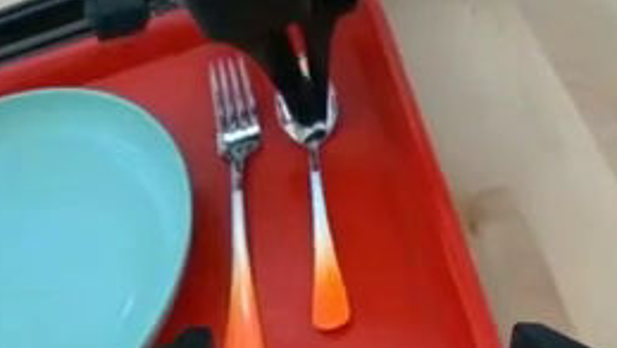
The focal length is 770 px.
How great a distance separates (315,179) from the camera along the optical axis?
1.352ft

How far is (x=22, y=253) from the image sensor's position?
0.431 meters

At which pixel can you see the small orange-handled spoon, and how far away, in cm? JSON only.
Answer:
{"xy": [318, 222], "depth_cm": 39.3}

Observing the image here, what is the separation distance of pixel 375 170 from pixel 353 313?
0.286ft

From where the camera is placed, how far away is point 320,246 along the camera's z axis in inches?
15.06

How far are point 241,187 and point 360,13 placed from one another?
134mm

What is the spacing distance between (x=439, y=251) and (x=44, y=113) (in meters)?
0.263

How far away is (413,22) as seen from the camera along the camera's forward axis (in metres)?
0.486

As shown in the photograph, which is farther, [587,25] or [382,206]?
[587,25]

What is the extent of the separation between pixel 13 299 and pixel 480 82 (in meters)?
0.284

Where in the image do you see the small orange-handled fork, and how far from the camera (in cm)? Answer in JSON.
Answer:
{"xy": [234, 222], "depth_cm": 40.9}

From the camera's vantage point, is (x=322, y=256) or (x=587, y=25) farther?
(x=587, y=25)

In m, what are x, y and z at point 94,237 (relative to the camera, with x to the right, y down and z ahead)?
(-0.119, 0.035, 0.423)

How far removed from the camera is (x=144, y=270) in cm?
39.4

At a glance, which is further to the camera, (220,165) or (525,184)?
(220,165)

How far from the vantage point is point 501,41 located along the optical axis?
0.456m

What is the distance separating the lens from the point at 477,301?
1.073 feet

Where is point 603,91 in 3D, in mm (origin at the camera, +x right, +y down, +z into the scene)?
(156, -43, 413)

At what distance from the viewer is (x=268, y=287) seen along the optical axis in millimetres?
386
